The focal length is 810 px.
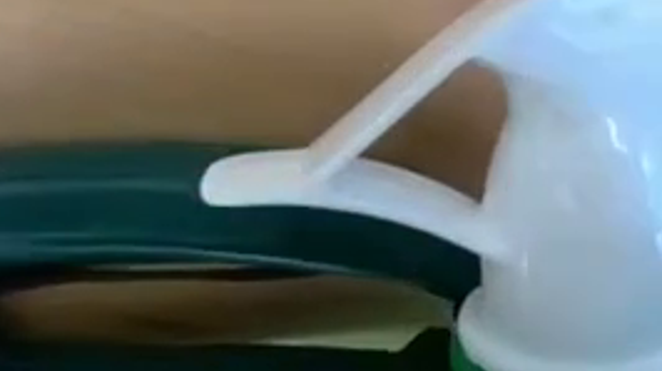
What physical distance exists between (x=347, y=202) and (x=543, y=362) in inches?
1.02

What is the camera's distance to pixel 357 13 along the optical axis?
9.6 cm

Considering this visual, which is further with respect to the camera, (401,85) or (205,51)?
(205,51)

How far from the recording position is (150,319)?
122 millimetres

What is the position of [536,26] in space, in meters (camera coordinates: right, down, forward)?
(0.018, -0.014, 0.069)

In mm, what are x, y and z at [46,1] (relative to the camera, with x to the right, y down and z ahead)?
(-31, -20, 100)

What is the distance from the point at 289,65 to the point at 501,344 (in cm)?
4.3

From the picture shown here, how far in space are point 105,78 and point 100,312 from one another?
35 millimetres

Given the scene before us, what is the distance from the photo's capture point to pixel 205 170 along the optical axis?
0.334 ft

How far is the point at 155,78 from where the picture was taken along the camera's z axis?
0.340ft

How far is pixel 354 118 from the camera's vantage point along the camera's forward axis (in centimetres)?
8.2

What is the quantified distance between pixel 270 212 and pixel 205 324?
28mm

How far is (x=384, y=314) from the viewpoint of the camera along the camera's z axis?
117 millimetres

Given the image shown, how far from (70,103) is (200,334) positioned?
1.47 inches

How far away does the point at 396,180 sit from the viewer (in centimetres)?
8.5

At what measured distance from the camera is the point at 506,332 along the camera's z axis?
80mm

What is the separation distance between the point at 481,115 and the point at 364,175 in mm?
23

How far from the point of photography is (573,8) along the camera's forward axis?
0.068 meters

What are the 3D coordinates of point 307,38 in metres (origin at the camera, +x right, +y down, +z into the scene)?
(-0.002, -0.017, 0.099)

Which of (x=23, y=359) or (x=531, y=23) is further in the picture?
(x=23, y=359)

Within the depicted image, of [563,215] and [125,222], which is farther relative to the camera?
[125,222]
